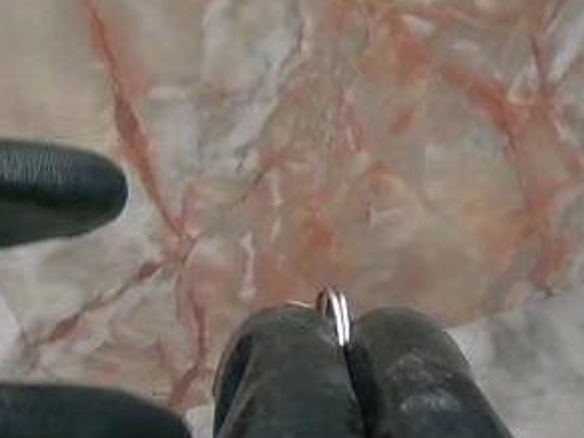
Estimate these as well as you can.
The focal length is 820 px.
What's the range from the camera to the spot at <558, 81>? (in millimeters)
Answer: About 701 mm.
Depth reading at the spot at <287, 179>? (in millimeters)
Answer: About 683 mm.
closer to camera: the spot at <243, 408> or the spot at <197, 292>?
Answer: Closer: the spot at <243, 408>
